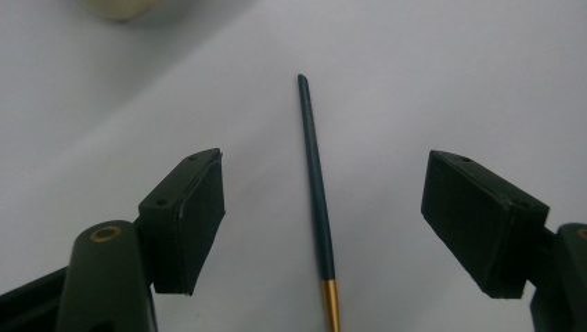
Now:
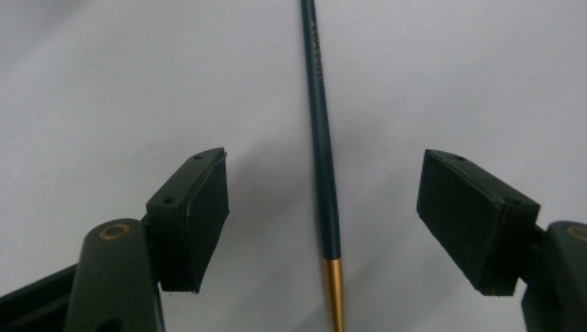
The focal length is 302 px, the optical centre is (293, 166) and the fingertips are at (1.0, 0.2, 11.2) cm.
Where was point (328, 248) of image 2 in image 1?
[324, 268]
